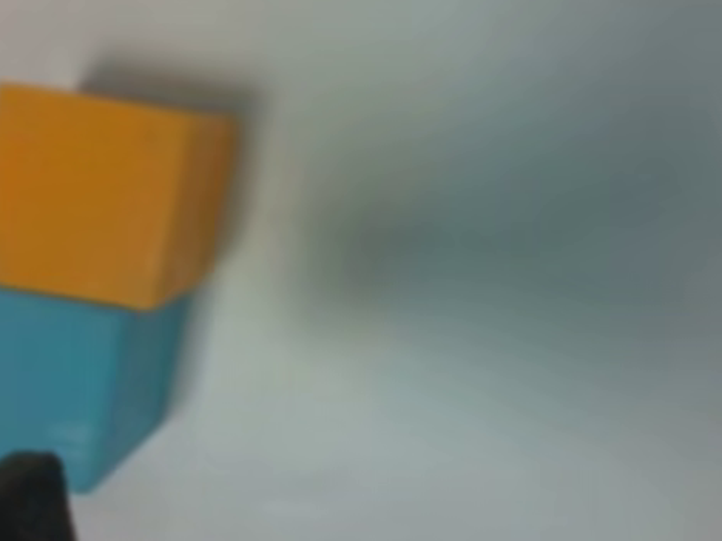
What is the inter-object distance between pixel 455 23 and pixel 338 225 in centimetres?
5.3

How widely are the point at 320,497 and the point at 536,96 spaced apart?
10.7cm

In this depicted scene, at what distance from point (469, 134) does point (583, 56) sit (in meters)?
0.031

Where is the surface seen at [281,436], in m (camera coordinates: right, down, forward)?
(-0.019, 0.040, 0.224)

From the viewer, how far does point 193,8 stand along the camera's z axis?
8.60 inches

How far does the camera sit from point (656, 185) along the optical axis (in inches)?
8.19

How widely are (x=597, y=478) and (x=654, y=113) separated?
3.36 inches

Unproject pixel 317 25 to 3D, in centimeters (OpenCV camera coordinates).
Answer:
(-1.0, -5.6, 21.3)

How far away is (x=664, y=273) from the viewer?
0.690 ft

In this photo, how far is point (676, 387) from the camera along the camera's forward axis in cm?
21.3

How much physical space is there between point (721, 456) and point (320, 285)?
101 mm

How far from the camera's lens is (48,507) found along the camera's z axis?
114 mm

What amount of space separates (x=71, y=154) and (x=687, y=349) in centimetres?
14.1

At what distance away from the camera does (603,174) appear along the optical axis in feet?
0.686

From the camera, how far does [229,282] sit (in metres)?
0.223

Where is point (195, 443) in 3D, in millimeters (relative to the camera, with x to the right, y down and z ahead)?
(-40, 41, 227)

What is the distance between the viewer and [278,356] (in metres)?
0.222

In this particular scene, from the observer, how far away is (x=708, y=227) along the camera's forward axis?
0.208 meters
